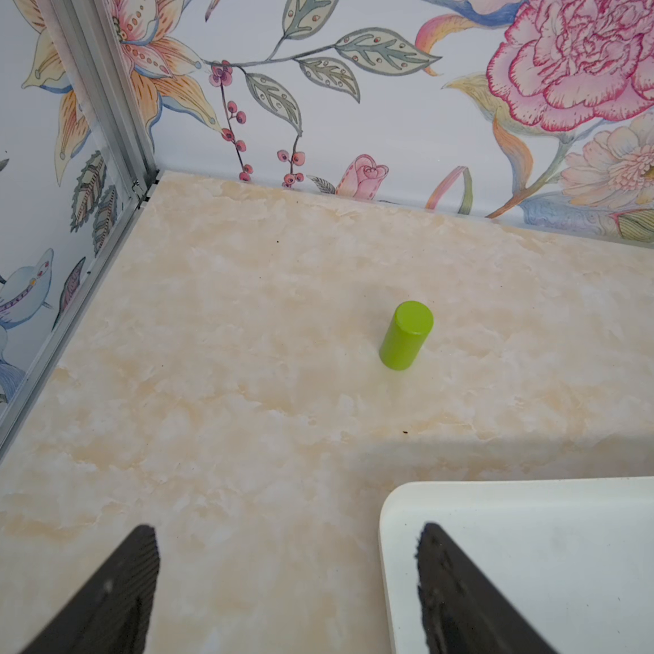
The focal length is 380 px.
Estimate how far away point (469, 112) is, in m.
0.36
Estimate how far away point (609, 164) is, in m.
0.38
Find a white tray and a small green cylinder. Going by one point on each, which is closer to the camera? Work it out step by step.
White tray: pixel (636, 567), depth ~ 25.6 cm
Small green cylinder: pixel (413, 319), depth ~ 28.6 cm
Compare the depths: 25.6 < 28.6
Closer to the camera: white tray
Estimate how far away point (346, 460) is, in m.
0.29
